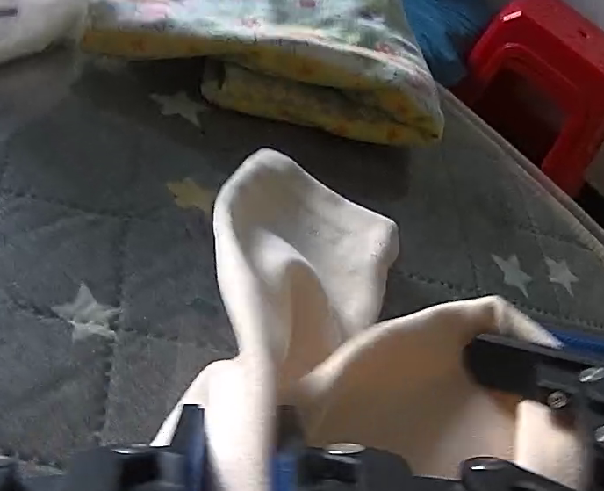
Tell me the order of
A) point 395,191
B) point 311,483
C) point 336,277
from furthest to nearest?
point 395,191
point 336,277
point 311,483

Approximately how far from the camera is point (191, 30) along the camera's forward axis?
0.297m

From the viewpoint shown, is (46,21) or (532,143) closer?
(46,21)

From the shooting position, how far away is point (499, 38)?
3.750ft

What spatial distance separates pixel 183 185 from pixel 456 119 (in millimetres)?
195

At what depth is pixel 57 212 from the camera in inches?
9.61

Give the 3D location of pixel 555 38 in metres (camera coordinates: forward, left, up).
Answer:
(1.082, -0.465, 0.374)

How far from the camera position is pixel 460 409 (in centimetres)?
19.4

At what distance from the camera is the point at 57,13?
285 millimetres

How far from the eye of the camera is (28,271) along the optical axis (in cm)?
22.2

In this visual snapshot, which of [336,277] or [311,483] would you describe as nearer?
[311,483]

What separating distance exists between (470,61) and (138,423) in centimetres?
114.4

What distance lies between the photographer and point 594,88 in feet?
3.521

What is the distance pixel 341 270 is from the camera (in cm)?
25.7

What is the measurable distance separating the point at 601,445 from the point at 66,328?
17.1cm

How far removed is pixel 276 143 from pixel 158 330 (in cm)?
12.6

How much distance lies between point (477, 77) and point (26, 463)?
3.845 feet

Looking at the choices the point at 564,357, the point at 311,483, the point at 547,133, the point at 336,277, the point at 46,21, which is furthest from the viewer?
the point at 547,133

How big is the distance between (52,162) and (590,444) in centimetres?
22.7

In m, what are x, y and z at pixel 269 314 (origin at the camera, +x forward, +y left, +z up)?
(0.185, 0.009, -0.019)

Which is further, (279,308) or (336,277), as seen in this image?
(336,277)

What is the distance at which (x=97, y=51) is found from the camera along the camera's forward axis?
29.8cm

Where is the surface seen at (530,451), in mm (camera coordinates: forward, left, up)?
(179, -69, -60)
